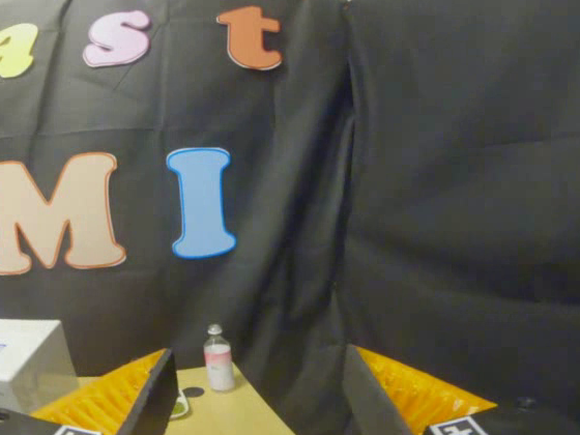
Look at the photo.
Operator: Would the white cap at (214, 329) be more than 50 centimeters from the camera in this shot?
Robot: Yes.
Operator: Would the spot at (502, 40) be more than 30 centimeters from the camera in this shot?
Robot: Yes.
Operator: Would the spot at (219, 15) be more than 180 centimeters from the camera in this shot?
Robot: No.
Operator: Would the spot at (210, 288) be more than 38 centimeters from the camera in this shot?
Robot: Yes.
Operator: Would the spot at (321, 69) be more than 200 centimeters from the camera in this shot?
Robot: No.
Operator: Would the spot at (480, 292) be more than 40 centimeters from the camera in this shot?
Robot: Yes.
